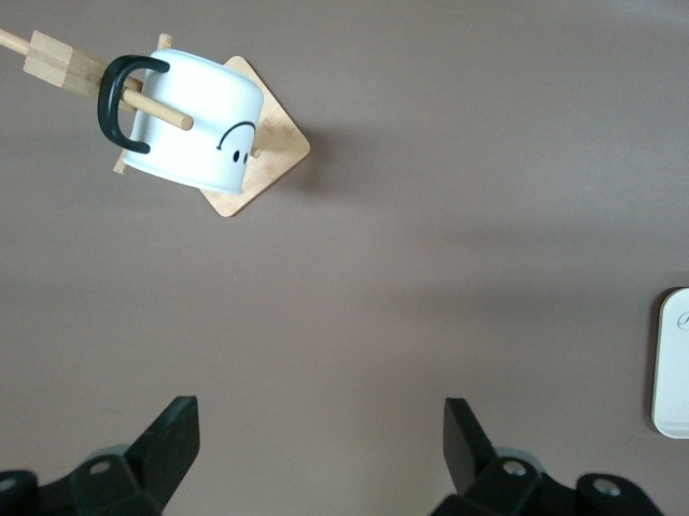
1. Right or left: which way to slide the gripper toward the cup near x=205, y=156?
left
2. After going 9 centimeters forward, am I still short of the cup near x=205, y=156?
Yep.
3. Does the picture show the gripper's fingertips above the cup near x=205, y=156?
Nope.
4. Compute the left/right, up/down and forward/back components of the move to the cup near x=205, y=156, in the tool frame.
9.2 centimeters to the left, 12.6 centimeters up and 14.5 centimeters forward.
